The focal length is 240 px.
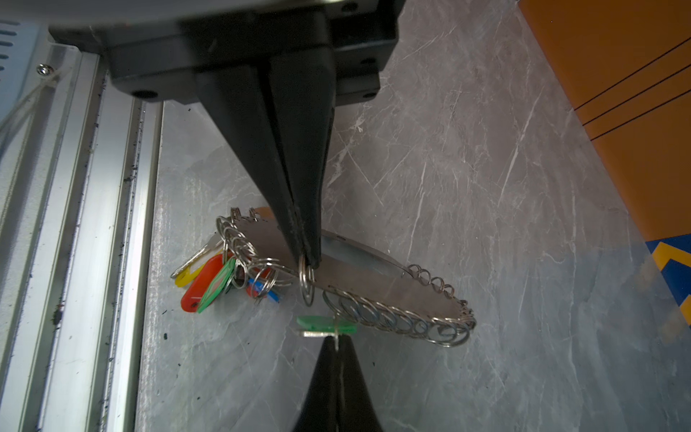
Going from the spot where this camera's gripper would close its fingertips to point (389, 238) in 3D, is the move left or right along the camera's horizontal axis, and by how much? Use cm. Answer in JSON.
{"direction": "right", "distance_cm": 5.4}

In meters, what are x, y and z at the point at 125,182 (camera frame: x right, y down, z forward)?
(-0.168, -0.019, 0.193)

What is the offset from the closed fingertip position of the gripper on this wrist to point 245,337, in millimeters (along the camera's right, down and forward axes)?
(-67, 39, 86)

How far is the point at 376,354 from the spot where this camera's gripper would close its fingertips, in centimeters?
13.5

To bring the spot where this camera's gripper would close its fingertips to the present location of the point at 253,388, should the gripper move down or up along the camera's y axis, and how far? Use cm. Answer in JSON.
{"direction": "down", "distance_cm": 6.9}

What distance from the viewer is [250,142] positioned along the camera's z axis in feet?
0.275

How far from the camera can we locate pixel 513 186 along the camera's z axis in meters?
0.344

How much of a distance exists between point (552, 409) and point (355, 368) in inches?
12.05

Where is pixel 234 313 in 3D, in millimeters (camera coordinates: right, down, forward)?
(-77, 74, 183)

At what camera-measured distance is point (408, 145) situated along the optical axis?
304 mm

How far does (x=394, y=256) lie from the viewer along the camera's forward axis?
24.4 cm

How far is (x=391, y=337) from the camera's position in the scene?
21.5 centimetres

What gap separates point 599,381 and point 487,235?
0.193 m

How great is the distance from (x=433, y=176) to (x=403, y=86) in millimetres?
131

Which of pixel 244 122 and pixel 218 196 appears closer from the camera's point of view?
pixel 244 122

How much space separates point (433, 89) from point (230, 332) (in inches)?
14.98

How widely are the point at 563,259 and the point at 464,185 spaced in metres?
0.169

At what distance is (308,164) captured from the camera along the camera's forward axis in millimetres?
90

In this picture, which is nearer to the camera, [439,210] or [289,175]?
[289,175]

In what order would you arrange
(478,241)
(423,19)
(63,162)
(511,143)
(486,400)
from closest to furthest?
(63,162) < (486,400) < (478,241) < (511,143) < (423,19)

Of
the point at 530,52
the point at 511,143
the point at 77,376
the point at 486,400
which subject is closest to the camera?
the point at 77,376

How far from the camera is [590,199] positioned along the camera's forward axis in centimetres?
40.0

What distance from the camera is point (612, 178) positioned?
1.539 ft

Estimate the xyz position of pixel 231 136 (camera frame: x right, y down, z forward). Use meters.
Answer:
(-0.036, -0.023, 0.083)

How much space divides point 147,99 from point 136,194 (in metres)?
0.139

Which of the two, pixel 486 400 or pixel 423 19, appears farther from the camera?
pixel 423 19

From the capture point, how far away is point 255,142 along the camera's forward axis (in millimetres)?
84
